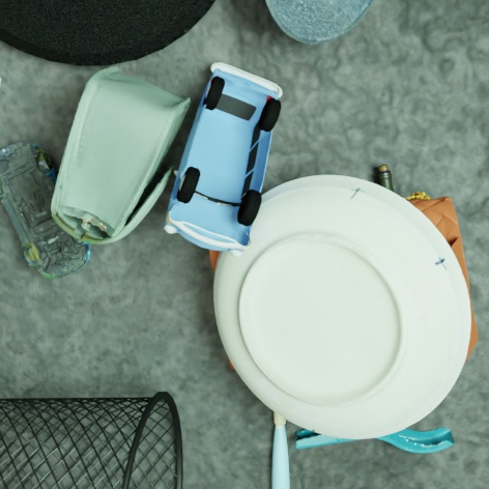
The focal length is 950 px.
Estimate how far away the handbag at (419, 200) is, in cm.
67.1
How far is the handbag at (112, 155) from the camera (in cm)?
65.4
